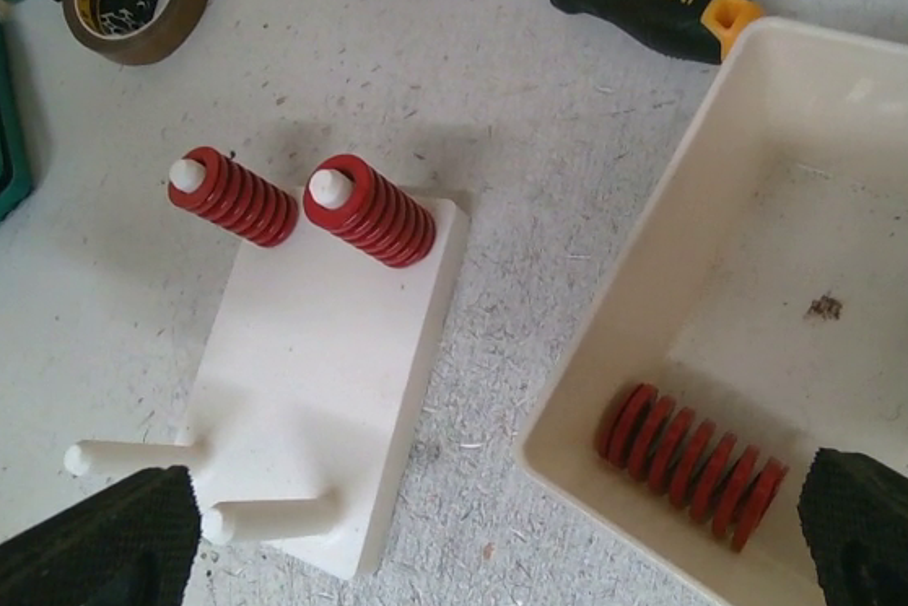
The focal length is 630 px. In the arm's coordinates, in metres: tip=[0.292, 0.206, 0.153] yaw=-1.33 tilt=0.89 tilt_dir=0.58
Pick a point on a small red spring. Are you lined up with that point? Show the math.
Small red spring: at (358, 206)
Where the gripper would land if it went straight down: (610, 496)
Error right in the image ~ -0.084 m
Error up in the image ~ 0.099 m
Image right, in the arm's axes = (cos(yaw), sin(yaw)) = (cos(-1.33), sin(-1.33)) = (0.238, -0.971)
Image up, in the arm's axes = (-sin(yaw), cos(yaw)) = (0.971, 0.238)
Move = error right * image right + error up * image up = -0.084 * (0.238, -0.971) + 0.099 * (0.971, 0.238) = (0.076, 0.105) m
Target = tip + move = (0.292, 0.206) + (0.076, 0.105) = (0.368, 0.311) m
Distance to move = sqrt(0.076**2 + 0.105**2) = 0.130 m
Lined up (within 0.02 m)? 0.130 >= 0.02, so no
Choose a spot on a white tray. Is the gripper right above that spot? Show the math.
White tray: at (889, 222)
Where the gripper would land if it went straight down: (610, 496)
Error right in the image ~ 0.087 m
Error up in the image ~ 0.087 m
Image right, in the arm's axes = (cos(yaw), sin(yaw)) = (cos(-1.33), sin(-1.33)) = (0.238, -0.971)
Image up, in the arm's axes = (-sin(yaw), cos(yaw)) = (0.971, 0.238)
Move = error right * image right + error up * image up = 0.087 * (0.238, -0.971) + 0.087 * (0.971, 0.238) = (0.105, -0.064) m
Target = tip + move = (0.292, 0.206) + (0.105, -0.064) = (0.397, 0.142) m
Distance to move = sqrt(0.105**2 + (-0.064)**2) = 0.123 m
Lined up (within 0.02 m)? 0.123 >= 0.02, so no
